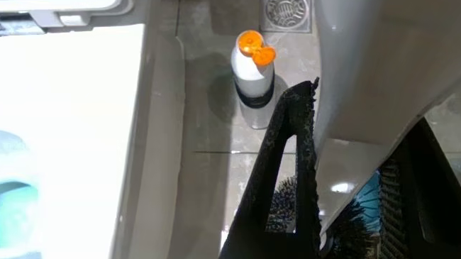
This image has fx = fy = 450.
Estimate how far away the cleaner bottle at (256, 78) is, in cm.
65.8
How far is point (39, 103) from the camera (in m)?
0.426
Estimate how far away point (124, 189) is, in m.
0.415
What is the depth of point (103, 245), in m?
0.396
